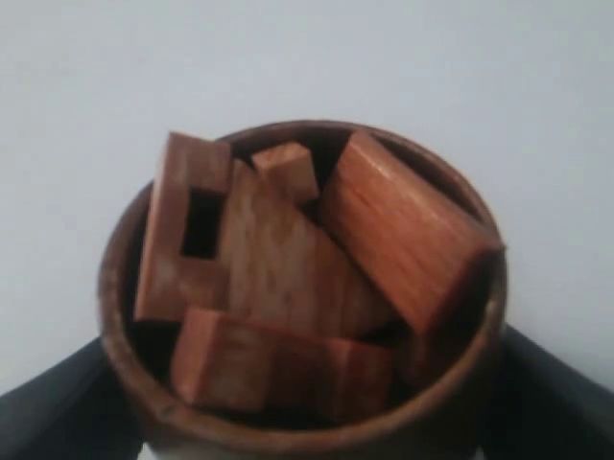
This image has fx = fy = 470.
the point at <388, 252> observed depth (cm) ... 9.2
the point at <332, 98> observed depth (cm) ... 24.5
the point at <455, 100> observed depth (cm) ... 23.9
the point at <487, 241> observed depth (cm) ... 8.2
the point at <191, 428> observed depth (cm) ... 6.7
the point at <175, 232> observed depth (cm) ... 8.3
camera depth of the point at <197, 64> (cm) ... 27.1
